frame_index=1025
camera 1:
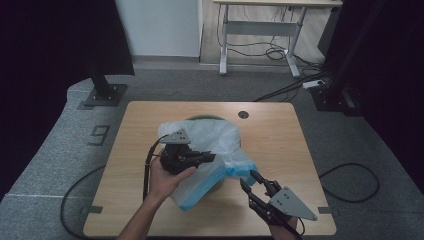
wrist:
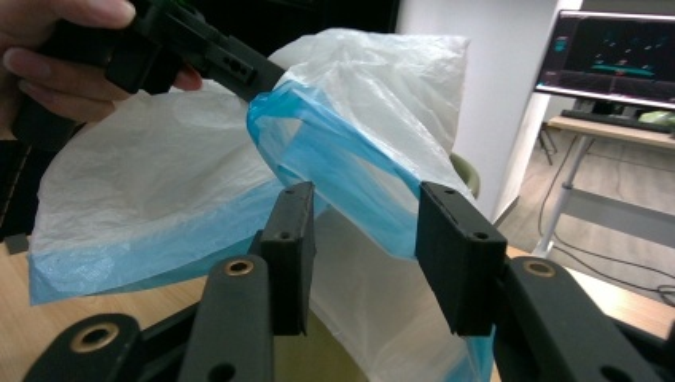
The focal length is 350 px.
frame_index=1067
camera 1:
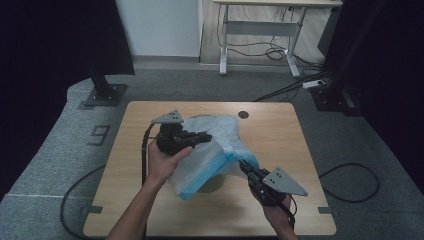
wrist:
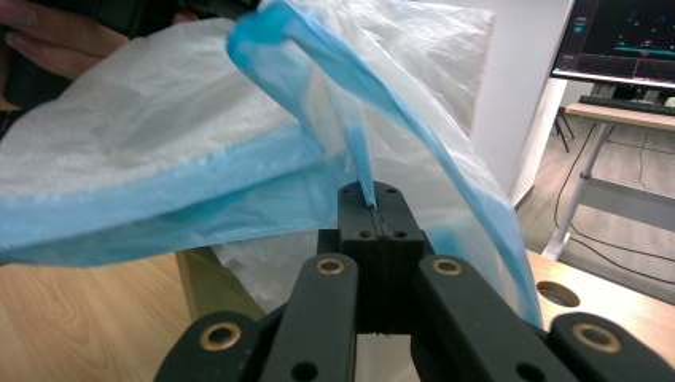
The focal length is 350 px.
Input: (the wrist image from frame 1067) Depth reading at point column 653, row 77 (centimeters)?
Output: 140.4
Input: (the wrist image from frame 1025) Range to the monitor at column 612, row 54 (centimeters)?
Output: 148.6
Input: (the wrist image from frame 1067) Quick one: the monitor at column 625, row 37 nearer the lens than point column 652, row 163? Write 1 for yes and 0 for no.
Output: 1
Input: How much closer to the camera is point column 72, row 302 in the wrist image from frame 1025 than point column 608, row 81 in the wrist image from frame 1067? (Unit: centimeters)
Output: 112.2
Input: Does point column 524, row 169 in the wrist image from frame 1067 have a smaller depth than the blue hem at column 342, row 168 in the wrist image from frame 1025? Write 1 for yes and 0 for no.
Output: 0
